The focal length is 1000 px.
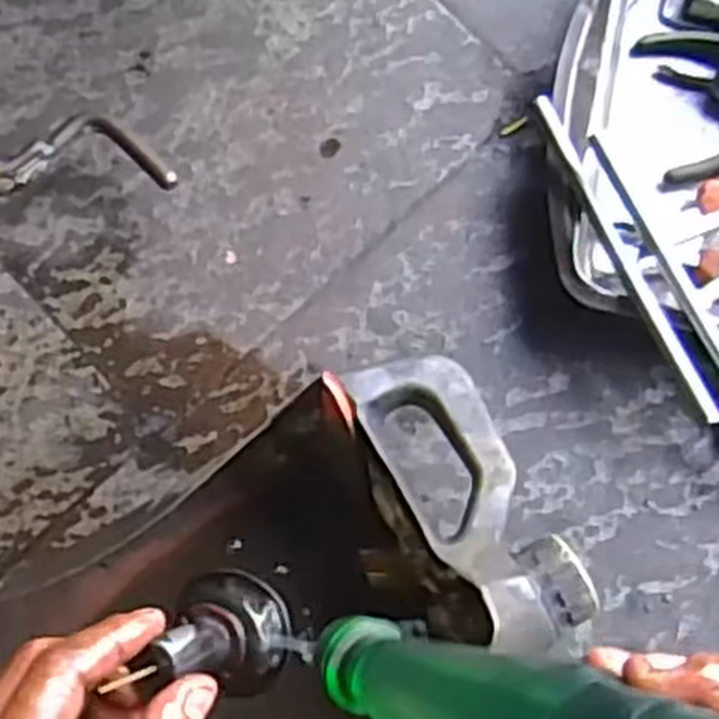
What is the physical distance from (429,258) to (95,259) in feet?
0.63

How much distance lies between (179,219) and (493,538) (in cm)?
26.6

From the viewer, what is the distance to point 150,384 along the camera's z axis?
570 mm

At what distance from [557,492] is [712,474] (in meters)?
0.09

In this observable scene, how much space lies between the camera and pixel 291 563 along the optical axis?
53.3 centimetres

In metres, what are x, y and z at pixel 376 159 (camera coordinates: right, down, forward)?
(0.010, -0.114, 0.600)

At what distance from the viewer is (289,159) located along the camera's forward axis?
1.973 ft

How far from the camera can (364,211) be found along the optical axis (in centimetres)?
59.3

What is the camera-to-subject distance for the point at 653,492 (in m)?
0.54

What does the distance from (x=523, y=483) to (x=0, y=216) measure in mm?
339

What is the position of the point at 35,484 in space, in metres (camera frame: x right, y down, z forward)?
(-0.182, 0.072, 0.559)

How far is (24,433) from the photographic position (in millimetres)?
565

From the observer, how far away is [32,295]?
0.58m

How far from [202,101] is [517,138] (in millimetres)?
186

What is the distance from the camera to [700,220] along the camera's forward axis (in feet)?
1.84

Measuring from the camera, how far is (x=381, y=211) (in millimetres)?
593

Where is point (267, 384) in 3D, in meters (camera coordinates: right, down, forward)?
(-0.052, 0.016, 0.567)
